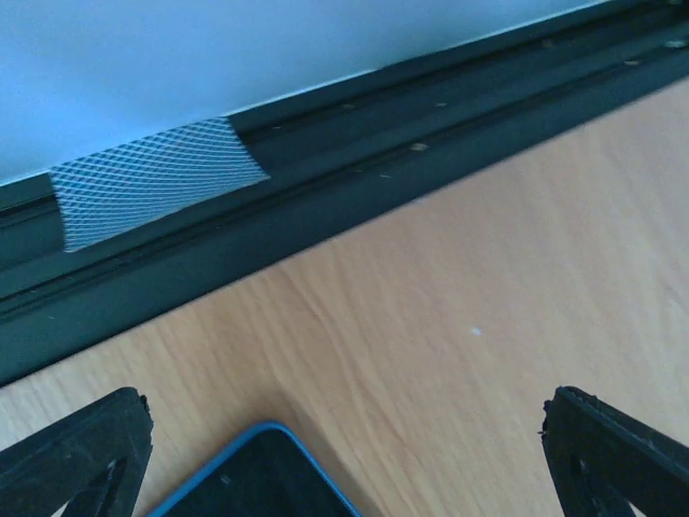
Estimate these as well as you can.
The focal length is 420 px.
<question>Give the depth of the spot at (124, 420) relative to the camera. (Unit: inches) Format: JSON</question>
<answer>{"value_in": 3.3}</answer>
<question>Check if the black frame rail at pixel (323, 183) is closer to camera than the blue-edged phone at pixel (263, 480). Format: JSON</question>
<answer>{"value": false}</answer>
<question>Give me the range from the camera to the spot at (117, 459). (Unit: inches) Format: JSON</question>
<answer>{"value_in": 3.2}</answer>
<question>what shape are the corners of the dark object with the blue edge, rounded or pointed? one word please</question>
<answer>rounded</answer>
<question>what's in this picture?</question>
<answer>a wood-look surface with a dark rail running across it, a small piece of mesh-like material on the rail, a dark blue-edged object at the bottom, and two black gripper fingers at the lower corners.</answer>
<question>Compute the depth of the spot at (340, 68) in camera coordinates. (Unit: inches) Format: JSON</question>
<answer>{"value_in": 8.3}</answer>
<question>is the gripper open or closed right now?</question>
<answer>the gripper is open, with a wide gap between its two fingers.</answer>
